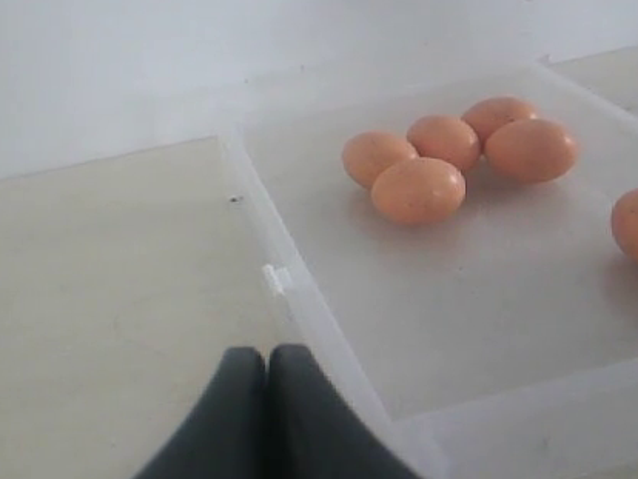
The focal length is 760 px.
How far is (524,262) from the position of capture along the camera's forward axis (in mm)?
364

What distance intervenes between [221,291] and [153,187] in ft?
0.415

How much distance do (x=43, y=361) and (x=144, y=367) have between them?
1.84 inches

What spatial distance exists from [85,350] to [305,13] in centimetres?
26.8

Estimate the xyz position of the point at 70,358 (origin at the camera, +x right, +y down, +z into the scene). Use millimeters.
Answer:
(-107, 51, 321)

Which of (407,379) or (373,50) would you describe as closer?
(407,379)

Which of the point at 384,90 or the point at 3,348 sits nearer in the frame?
the point at 3,348

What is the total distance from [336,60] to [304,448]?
446 mm

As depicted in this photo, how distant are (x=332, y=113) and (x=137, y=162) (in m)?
0.133

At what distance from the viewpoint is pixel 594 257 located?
361 mm

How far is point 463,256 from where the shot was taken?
37.1 centimetres

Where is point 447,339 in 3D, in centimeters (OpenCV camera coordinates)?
(5.3, 4.2, 32.2)

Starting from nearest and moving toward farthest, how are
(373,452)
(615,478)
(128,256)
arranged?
1. (373,452)
2. (615,478)
3. (128,256)

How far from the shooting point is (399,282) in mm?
358

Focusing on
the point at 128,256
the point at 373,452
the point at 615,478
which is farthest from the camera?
the point at 128,256

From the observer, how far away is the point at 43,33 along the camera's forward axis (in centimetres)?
43.8

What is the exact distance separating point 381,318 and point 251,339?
0.200ft

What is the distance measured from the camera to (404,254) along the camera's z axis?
377 mm

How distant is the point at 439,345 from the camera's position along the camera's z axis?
1.048ft

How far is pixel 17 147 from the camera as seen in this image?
1.522 feet

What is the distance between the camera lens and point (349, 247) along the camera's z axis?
0.387 metres

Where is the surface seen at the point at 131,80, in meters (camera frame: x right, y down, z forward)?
(-0.117, -0.100, 0.467)

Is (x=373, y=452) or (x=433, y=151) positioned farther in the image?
(x=433, y=151)
